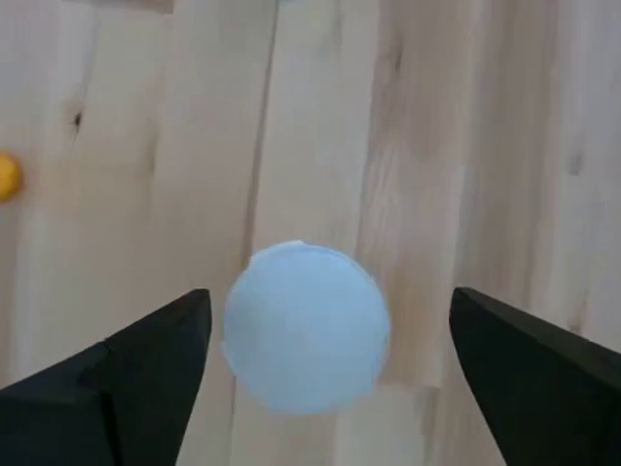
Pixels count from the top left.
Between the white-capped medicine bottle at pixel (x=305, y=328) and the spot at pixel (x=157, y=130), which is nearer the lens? the white-capped medicine bottle at pixel (x=305, y=328)
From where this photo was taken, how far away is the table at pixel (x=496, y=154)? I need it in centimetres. 18.5 cm
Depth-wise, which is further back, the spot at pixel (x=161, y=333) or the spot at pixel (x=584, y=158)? the spot at pixel (x=584, y=158)
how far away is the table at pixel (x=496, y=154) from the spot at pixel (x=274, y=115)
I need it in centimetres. 9.7 cm
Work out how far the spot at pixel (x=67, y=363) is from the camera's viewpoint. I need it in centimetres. 6.5 cm
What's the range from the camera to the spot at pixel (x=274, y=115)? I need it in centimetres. 17.6 cm
